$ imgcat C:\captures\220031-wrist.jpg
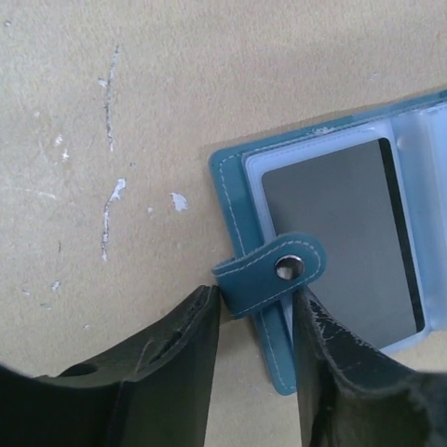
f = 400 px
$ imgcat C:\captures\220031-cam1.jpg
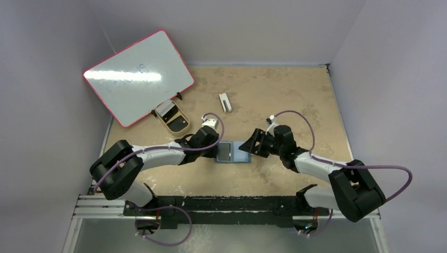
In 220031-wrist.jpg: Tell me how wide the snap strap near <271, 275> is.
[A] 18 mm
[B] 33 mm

A

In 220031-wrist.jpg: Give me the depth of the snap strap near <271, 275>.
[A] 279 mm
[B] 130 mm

B

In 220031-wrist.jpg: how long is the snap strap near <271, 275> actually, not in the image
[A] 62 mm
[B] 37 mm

B

